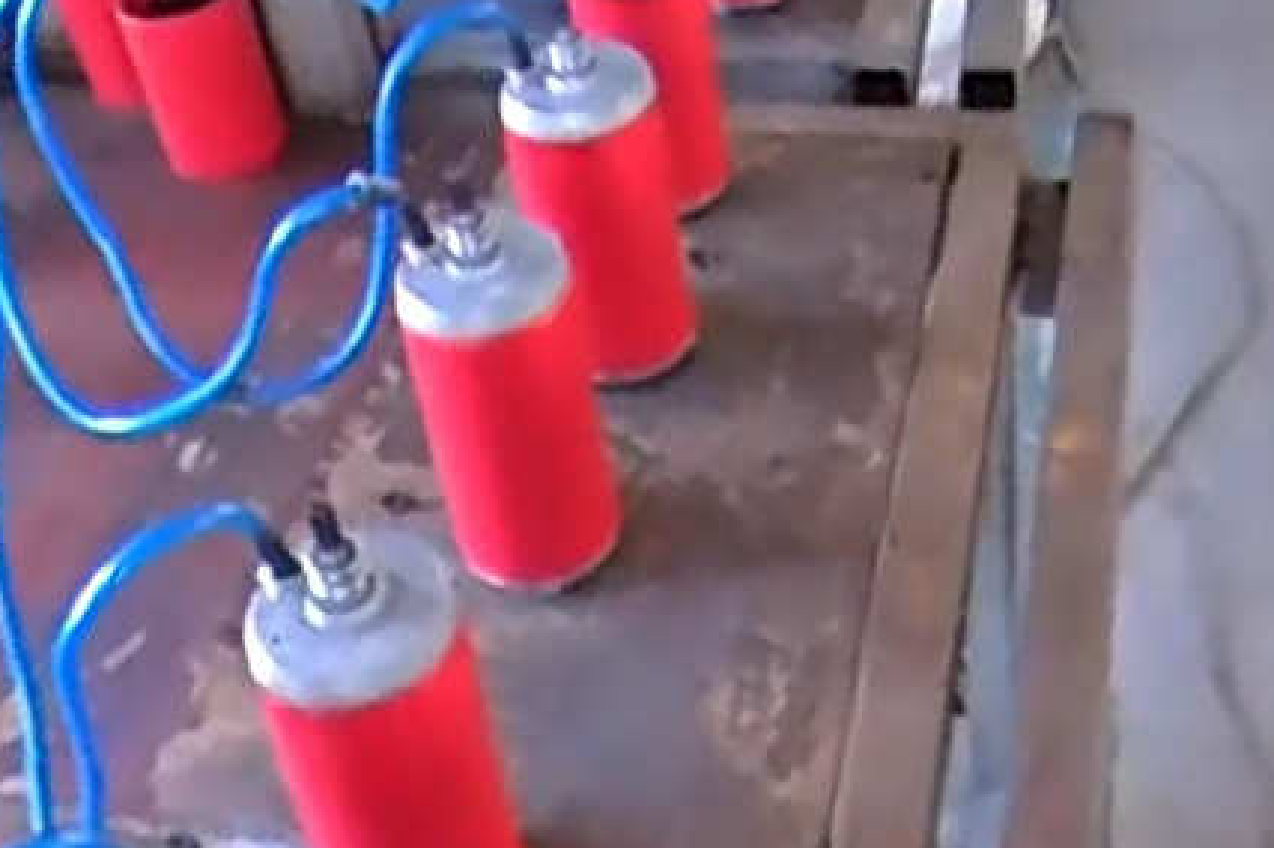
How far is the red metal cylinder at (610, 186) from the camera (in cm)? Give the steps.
Endpoints: (564, 28), (636, 383)
Real span ≈ 18.2 cm
Span in the image = √((636 - 564)² + (383 - 28)²) = 362 px
Focal length ≈ 1890 px
Depth = focal length × real span / span in the image = 1890 × 18.2 / 362 = 95.0 cm
